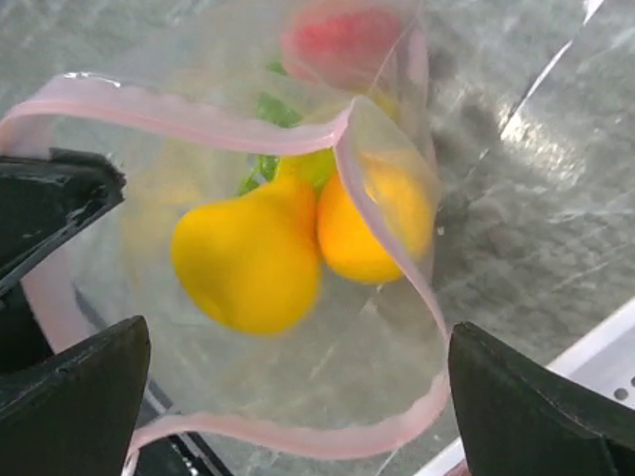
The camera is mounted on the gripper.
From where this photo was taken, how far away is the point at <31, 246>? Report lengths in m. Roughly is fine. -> 0.18 metres, roughly.
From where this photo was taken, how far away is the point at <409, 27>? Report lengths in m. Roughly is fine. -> 0.39 metres, roughly.
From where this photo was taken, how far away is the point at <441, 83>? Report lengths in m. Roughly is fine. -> 0.38 metres, roughly.
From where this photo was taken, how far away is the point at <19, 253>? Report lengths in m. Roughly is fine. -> 0.18 metres, roughly.
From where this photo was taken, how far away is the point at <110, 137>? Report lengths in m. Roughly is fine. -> 0.52 metres, roughly.
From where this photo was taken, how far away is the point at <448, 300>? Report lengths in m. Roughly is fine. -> 0.37 metres, roughly.
